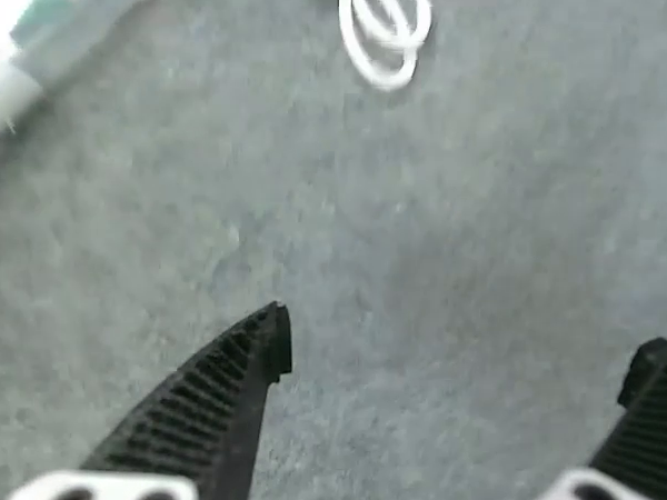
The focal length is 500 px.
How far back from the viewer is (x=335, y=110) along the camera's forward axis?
22.8 centimetres

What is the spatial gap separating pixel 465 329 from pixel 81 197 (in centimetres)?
17.1

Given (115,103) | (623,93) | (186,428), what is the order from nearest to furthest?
(186,428), (115,103), (623,93)

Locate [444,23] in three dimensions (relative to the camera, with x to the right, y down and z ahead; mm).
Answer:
(53, -108, 242)

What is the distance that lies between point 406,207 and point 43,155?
153 mm

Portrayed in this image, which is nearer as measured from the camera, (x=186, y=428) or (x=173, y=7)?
(x=186, y=428)

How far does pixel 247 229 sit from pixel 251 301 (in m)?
0.03

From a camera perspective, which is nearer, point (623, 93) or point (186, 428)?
point (186, 428)

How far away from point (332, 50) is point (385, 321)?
125 mm

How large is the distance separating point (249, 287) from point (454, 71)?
139 millimetres

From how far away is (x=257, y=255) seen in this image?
21.4 cm

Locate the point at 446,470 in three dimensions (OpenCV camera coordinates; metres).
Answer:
(0.048, 0.094, 0.217)

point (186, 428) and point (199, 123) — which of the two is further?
point (199, 123)

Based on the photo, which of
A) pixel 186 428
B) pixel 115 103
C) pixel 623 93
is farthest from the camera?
pixel 623 93

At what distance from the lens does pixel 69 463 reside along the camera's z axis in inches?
7.60

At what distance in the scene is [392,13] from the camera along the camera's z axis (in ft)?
0.78

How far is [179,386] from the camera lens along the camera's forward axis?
0.324 ft

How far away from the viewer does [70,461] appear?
0.634 ft

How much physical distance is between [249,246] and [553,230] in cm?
14.1

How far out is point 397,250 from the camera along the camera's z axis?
8.83 inches

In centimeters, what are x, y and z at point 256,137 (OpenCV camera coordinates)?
(-3.4, -4.9, 22.1)

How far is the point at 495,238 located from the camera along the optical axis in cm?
23.3

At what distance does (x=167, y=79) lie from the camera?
21.7 cm
